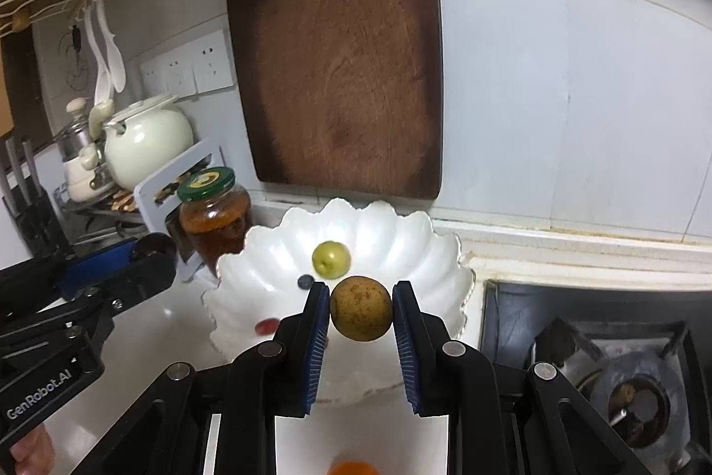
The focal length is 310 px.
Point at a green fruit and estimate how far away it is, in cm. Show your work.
Position in the image: (331, 258)
Endpoints: (311, 260), (351, 260)
Apparent span = 351 − 311 = 40 px
Real span ≈ 4.8 cm
Depth = focal length × real span / apparent span = 310 × 4.8 / 40 = 37.2 cm
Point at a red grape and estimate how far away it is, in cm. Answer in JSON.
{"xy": [267, 326], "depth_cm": 30.7}
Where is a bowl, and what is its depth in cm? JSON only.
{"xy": [406, 238], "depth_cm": 39.2}
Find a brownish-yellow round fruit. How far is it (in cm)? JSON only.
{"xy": [361, 307], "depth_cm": 10.9}
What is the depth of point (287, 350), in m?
0.077
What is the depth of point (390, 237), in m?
0.406
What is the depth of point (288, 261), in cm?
39.8
